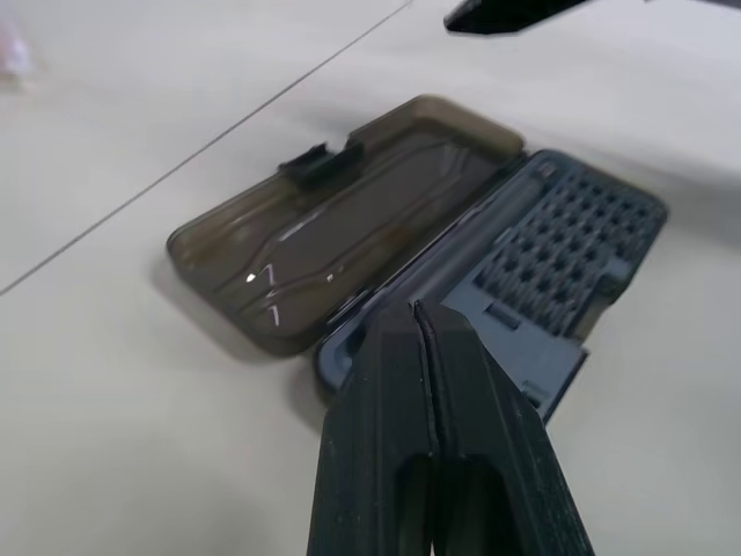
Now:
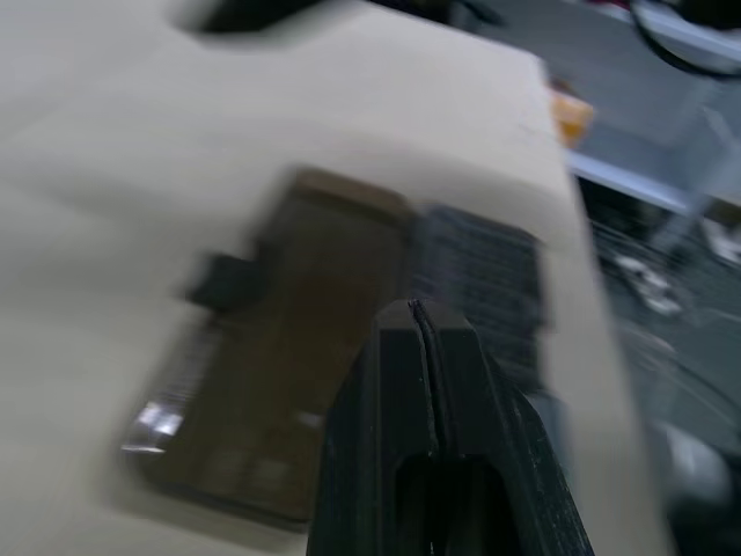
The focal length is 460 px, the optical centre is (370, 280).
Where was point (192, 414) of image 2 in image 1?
hidden
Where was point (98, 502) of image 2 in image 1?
hidden
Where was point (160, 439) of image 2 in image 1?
hidden
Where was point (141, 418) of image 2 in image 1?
hidden
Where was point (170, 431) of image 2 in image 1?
hidden
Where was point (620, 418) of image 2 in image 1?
out of view
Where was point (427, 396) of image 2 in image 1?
on the gripper
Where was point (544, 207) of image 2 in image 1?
out of view
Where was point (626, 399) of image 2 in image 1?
out of view
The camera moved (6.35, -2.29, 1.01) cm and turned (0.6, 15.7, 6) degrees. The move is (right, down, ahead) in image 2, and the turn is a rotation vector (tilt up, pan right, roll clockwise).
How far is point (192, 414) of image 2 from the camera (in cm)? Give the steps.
Same point in image 1: hidden, so can't triangulate
Depth ~ 16.9 cm
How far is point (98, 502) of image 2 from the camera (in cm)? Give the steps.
Same point in image 1: hidden, so can't triangulate
Depth ~ 14.4 cm
